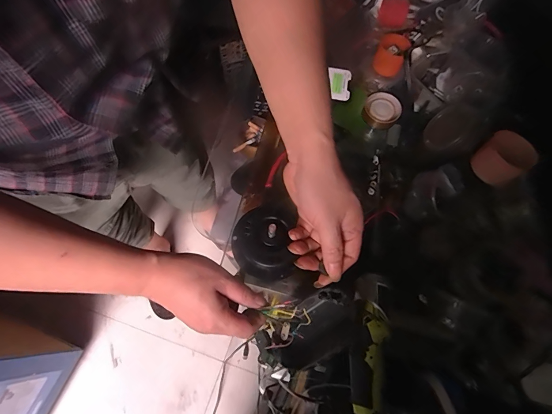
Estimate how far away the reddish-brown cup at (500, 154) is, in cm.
46.8
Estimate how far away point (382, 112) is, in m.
0.577
